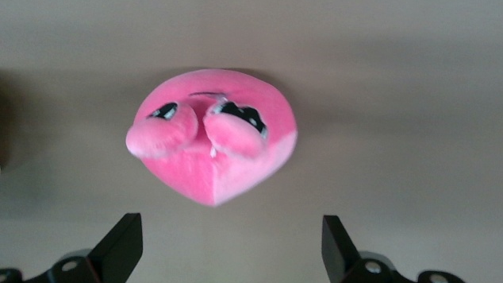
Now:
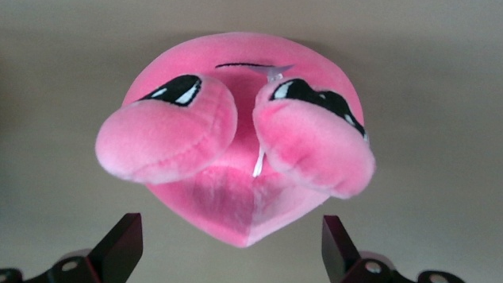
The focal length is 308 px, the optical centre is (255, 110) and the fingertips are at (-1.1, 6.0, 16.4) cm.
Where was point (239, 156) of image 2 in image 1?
[203, 146]
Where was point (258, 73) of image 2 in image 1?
[211, 98]
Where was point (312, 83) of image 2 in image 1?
[241, 103]
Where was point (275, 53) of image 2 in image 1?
[225, 84]
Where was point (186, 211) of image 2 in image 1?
[177, 183]
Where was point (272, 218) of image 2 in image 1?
[228, 183]
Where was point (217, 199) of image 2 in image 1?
[193, 172]
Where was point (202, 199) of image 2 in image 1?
[185, 174]
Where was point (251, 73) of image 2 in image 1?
[207, 99]
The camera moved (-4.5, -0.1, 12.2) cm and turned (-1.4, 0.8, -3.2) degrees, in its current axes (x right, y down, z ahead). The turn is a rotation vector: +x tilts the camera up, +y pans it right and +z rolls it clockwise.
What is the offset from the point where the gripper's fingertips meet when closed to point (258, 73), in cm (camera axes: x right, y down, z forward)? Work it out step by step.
In image 1: (211, 98)
Lens distortion: small
Corrected for the turn = (211, 98) rotated by (1.4, -0.8, 3.2) degrees = (207, 88)
Disparity in x = 207 - 258 = -51 px
Pixels from centre = 207 - 255 = -48 px
Depth = (focal length * move right - pixels from centre * move ahead) / disparity = (308 * (-4.5) - (-48) * 12.2) / (-51) = (-1386 - (-585.6)) / (-51) = -800.4 / (-51) = 15.7 cm
Right of the camera = (x - centre x) * depth / focal length = (258 - 255) * 15.7 / 308 = 0.2 cm
Down from the camera = (y - centre y) * depth / focal length = (73 - 110) * 15.7 / 308 = -1.9 cm
From the fingertips = (right, down, depth) - fingertips = (0.2, -1.9, 15.7) - (-1.1, 6.0, 16.4) = (1.3, -7.9, -0.7) cm
Is that point where the fingertips would close? no
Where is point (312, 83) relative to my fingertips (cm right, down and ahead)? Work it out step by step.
In image 1: (241, 103)
Lens distortion: small
Corrected for the turn = (241, 103) rotated by (1.4, -0.8, 3.2) degrees = (237, 95)
Disparity in x = 237 - 312 = -75 px
Pixels from centre = 237 - 255 = -18 px
Depth = (focal length * move right - pixels from centre * move ahead) / disparity = (308 * (-4.5) - (-18) * 12.2) / (-75) = (-1386 - (-219.6)) / (-75) = -1166.4 / (-75) = 15.6 cm
Right of the camera = (x - centre x) * depth / focal length = (312 - 255) * 15.6 / 308 = 2.9 cm
Down from the camera = (y - centre y) * depth / focal length = (83 - 110) * 15.6 / 308 = -1.4 cm
From the fingertips = (right, down, depth) - fingertips = (2.9, -1.4, 15.6) - (-1.1, 6.0, 16.4) = (4.0, -7.4, -0.8) cm
Is that point where the fingertips would close? no
